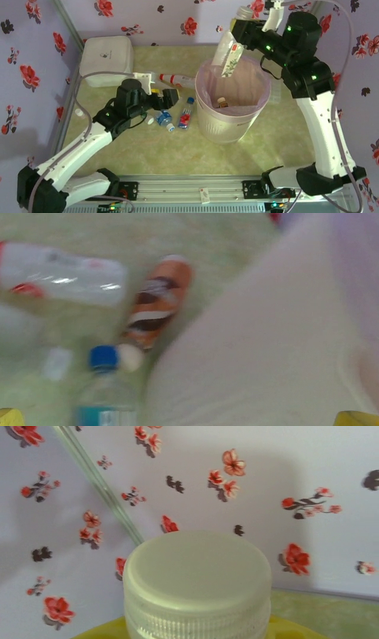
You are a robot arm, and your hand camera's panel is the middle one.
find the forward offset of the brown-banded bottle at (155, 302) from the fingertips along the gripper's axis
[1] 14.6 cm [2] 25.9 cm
2

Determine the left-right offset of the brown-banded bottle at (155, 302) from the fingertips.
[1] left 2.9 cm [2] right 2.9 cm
1

